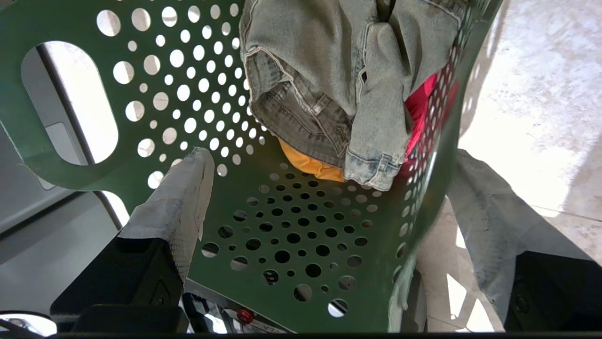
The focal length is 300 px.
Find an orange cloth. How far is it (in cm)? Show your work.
Position in the image: (306, 164)
Edge pixels: (283, 151), (343, 180)
Size in pixels = sqrt((343 - 283)**2 + (180 - 151)**2) = 67 px
Real size ~ 10.2 cm
Depth = focal length * real size / size in pixels = 300 * 10.2 / 67 = 45.7 cm
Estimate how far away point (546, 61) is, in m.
0.36
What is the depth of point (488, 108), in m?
0.42
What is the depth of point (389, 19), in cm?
30.4
